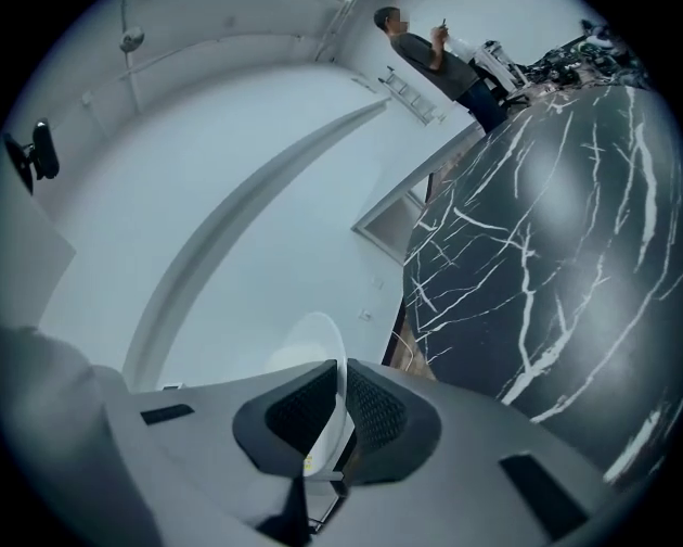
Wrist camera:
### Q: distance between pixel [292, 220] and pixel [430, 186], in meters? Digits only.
2.120

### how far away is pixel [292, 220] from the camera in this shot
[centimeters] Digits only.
103.7

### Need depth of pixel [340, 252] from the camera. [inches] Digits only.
44.8

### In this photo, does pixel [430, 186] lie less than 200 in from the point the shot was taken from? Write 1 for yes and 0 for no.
1

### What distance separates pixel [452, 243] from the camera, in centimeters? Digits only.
29.6

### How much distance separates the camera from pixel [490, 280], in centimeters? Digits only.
18.9

